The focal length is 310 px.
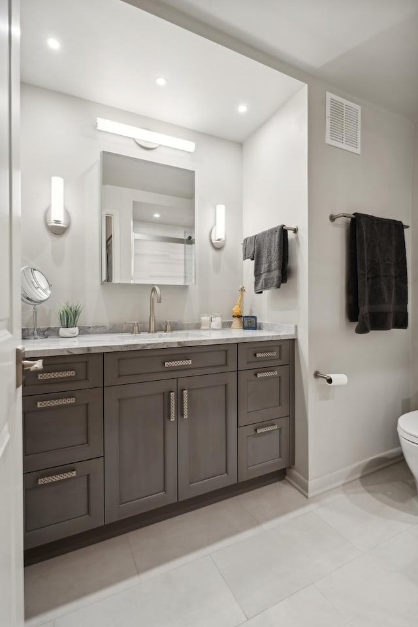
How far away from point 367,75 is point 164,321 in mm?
2014

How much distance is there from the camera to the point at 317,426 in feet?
6.19

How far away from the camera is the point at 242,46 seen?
1640 mm

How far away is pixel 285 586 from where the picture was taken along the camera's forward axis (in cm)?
125

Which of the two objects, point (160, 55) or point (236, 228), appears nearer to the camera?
point (160, 55)

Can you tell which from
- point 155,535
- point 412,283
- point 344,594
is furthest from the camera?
point 412,283

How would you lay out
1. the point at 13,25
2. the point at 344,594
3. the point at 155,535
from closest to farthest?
the point at 13,25 → the point at 344,594 → the point at 155,535

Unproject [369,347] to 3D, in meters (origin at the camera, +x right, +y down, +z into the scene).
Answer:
(1.10, 0.24, 2.10)

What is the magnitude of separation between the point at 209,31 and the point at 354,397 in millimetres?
2265

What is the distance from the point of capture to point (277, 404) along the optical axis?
1910 mm

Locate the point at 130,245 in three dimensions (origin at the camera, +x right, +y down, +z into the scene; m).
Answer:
(-0.53, -0.46, 2.07)

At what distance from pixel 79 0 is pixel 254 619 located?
2.61m

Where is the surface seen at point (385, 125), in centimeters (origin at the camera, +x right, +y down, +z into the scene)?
(124, -133, 216)

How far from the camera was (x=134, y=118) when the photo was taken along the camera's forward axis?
210cm

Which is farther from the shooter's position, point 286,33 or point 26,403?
point 286,33

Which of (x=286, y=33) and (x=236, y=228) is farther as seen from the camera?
(x=236, y=228)

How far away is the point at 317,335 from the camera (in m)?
1.87

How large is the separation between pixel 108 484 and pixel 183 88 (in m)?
2.24

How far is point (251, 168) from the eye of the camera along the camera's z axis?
7.75 ft

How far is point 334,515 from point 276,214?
185cm

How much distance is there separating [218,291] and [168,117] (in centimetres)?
128

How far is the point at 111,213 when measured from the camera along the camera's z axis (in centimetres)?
200

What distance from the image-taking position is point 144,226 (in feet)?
6.93
